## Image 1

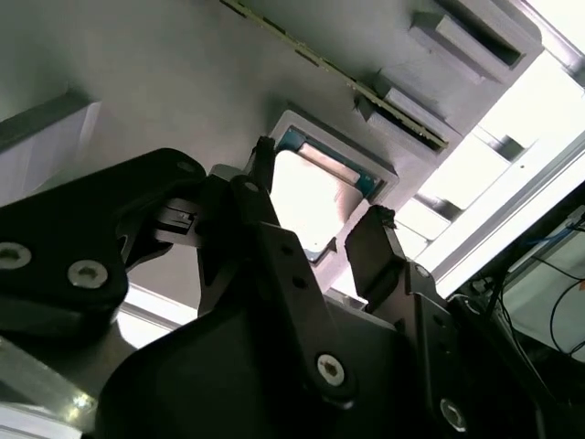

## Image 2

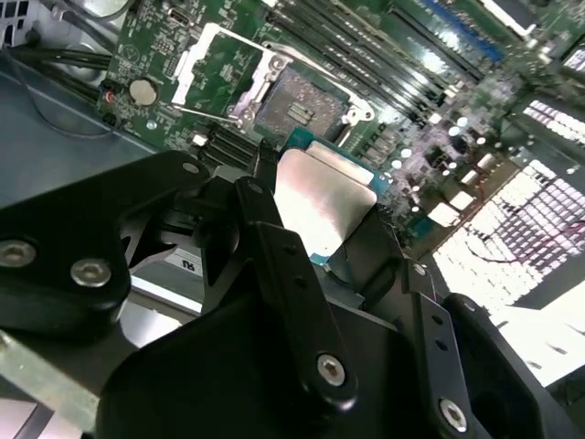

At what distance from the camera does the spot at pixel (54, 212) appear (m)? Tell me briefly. Looks like 0.071 m.
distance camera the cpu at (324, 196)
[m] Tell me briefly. Around 0.147 m.
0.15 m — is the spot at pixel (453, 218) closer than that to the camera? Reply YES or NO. NO.
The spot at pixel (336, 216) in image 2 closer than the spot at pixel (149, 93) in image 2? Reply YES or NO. YES.
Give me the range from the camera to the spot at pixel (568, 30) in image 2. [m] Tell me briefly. The camera is 0.259 m from the spot at pixel (568, 30) in image 2.
